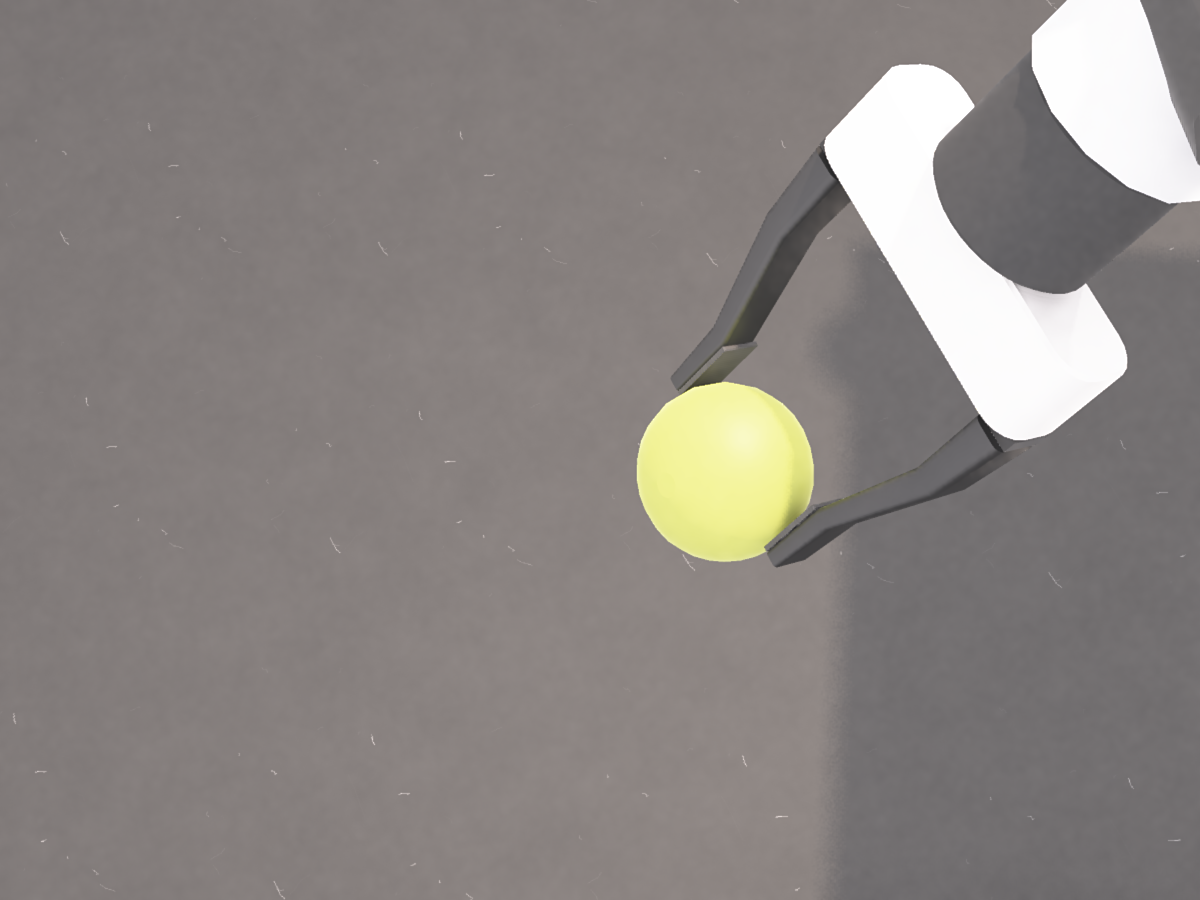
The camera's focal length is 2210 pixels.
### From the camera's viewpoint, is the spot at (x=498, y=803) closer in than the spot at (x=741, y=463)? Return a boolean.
False

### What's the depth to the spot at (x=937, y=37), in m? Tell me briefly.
Its depth is about 2.18 m.

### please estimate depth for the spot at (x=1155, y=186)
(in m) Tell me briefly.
The spot at (x=1155, y=186) sits about 0.63 m away.

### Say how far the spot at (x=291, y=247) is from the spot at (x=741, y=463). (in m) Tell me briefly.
Just about 1.42 m.

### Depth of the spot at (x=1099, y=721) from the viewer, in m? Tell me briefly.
Looks like 1.83 m.

